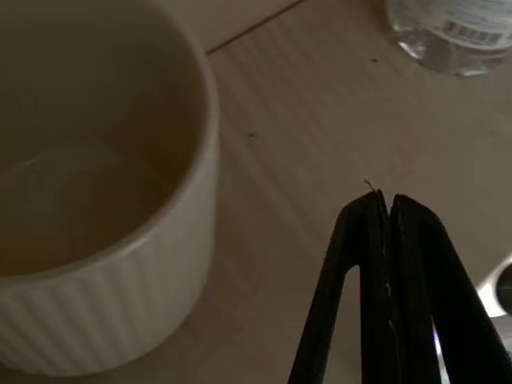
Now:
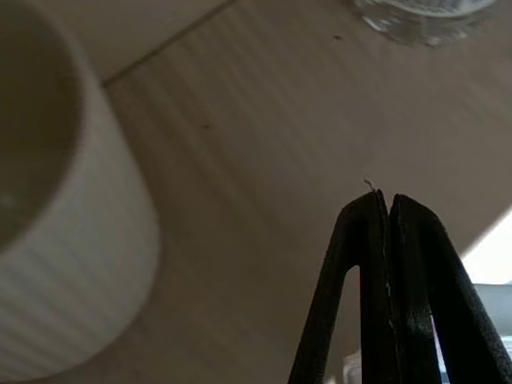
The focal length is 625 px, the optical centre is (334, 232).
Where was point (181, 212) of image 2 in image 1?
[228, 215]
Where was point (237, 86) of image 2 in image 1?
[281, 97]
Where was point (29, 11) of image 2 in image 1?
[146, 5]
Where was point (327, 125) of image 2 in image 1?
[367, 142]
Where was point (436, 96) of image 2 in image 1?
[467, 122]
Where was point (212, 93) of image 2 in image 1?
[257, 102]
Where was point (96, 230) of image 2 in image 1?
[197, 223]
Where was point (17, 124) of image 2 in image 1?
[79, 116]
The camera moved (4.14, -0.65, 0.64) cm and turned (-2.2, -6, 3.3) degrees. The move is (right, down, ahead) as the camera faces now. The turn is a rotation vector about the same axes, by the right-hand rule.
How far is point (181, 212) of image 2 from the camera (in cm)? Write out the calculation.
Same point in image 1: (228, 215)
Lens distortion: small
Without the rotation = (228, 215) rotated by (2.2, 6, -3.3) degrees = (293, 195)
Parallax in x = 293 - 181 = 112 px
Pixels from centre = 293 - 334 = -41 px
Depth = (focal length · move right - pixels from centre · move ahead) / parallax = (625 · 4.14 - (-41) · 0.64) / 112 = (2587.5 - (-26.24)) / 112 = 2613.74 / 112 = 23.3 cm
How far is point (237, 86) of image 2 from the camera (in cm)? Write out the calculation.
Same point in image 1: (281, 97)
Lens distortion: small
Without the rotation = (281, 97) rotated by (2.2, 6, -3.3) degrees = (338, 74)
Parallax in x = 338 - 237 = 101 px
Pixels from centre = 338 - 334 = 4 px
Depth = (focal length · move right - pixels from centre · move ahead) / parallax = (625 · 4.14 - 4 · 0.64) / 101 = (2587.5 - 2.56) / 101 = 2584.94 / 101 = 25.6 cm
